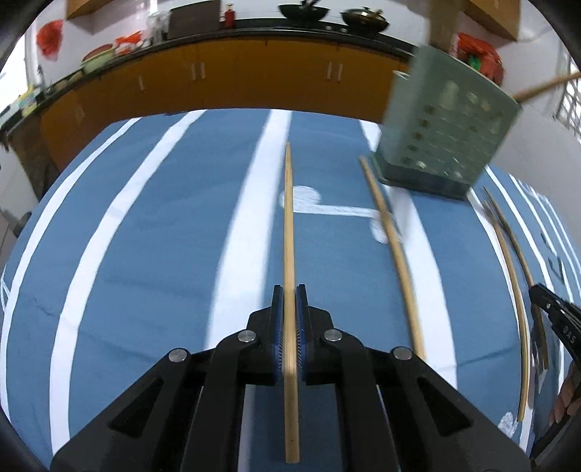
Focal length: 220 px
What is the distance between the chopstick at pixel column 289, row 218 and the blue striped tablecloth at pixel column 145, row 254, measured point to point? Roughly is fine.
Around 11 centimetres.
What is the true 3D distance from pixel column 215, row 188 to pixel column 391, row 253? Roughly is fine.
Around 15 centimetres.
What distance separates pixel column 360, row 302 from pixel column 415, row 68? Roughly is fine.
Around 18 centimetres.
